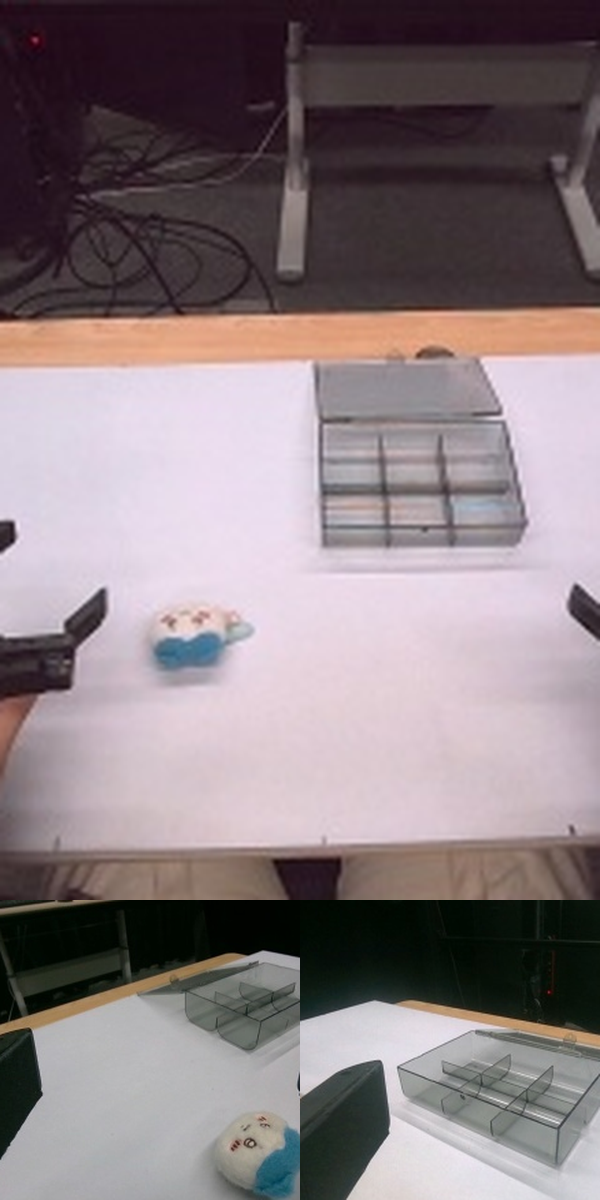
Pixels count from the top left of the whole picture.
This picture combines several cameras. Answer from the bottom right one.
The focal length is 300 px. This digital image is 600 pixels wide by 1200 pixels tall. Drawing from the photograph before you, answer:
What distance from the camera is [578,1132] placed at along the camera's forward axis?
245mm

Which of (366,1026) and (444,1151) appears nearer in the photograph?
(444,1151)

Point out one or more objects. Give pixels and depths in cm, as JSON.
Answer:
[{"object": "box", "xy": [504, 1091], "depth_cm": 32.0}]

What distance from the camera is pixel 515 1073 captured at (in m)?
0.36

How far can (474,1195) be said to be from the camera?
21.4 centimetres

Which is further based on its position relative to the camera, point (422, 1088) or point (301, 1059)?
point (301, 1059)

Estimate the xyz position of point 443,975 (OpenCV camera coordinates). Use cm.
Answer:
(-3.0, -38.4, 157.1)

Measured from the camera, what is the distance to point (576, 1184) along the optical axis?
0.685ft

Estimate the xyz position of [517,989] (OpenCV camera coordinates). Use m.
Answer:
(0.452, -0.405, 1.957)

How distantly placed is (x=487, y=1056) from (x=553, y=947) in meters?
1.02

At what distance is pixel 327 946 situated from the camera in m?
0.97

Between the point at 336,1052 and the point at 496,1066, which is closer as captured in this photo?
the point at 496,1066

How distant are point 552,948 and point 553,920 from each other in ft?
1.56

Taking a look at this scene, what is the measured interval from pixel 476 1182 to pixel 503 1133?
45 mm

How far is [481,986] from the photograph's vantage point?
2.05 m

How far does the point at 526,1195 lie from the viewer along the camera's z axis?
207 millimetres

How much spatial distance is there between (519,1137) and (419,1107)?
0.13 meters

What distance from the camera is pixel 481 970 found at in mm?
2007
